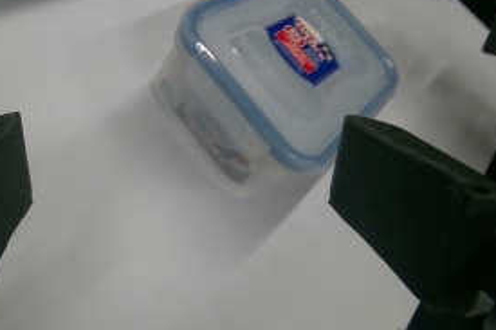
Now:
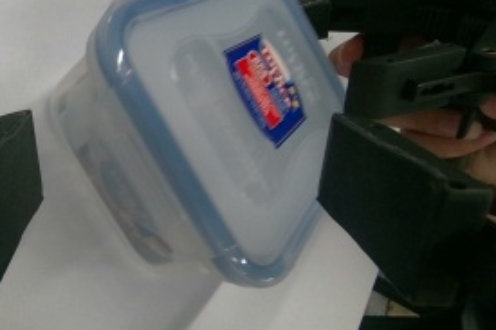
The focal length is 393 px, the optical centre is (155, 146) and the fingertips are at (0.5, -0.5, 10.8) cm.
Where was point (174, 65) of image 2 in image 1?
[231, 40]
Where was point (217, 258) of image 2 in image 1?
[273, 150]
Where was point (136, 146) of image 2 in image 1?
[213, 92]
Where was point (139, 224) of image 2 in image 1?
[223, 147]
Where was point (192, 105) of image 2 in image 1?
[247, 64]
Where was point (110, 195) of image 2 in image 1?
[203, 133]
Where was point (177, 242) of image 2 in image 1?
[248, 149]
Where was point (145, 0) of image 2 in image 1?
[206, 4]
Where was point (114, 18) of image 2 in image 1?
[188, 18]
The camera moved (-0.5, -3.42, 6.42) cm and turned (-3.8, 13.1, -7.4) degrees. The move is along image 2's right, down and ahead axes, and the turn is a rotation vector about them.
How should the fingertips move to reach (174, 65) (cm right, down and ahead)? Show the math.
In image 1: (231, 40)
Lens distortion: small
Corrected for the turn = (231, 40) rotated by (3.8, -13.1, 7.4) degrees = (156, 19)
Parallax in y = 19 - 65 = -46 px
Pixels from centre = 19 - 146 = -127 px
Depth = (focal length * move down - pixels from centre * move ahead) / parallax = (393 * (-3.42) - (-127) * 6.42) / (-46) = (-1344.06 - (-815.34)) / (-46) = -528.72 / (-46) = 11.5 cm
Right of the camera = (x - centre x) * depth / focal length = (174 - 155) * 11.5 / 393 = 0.6 cm
Down from the camera = (y - centre y) * depth / focal length = (65 - 146) * 11.5 / 393 = -2.4 cm
Offset = (right, down, depth) - fingertips = (0.6, -2.4, 11.5) - (0.5, -0.5, 10.8) = (0.1, -1.9, 0.7) cm
Between the fingers? maybe
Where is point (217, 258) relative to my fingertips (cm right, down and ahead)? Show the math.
In image 1: (273, 150)
Lens distortion: small
Corrected for the turn = (273, 150) rotated by (3.8, -13.1, 7.4) degrees = (180, 133)
Parallax in y = 133 - 258 = -125 px
Pixels from centre = 133 - 146 = -13 px
Depth = (focal length * move down - pixels from centre * move ahead) / parallax = (393 * (-3.42) - (-13) * 6.42) / (-125) = (-1344.06 - (-83.46)) / (-125) = -1260.6 / (-125) = 10.1 cm
Right of the camera = (x - centre x) * depth / focal length = (217 - 155) * 10.1 / 393 = 1.6 cm
Down from the camera = (y - centre y) * depth / focal length = (258 - 146) * 10.1 / 393 = 2.9 cm
Offset = (right, down, depth) - fingertips = (1.6, 2.9, 10.1) - (0.5, -0.5, 10.8) = (1.1, 3.4, -0.7) cm
Between the fingers? no
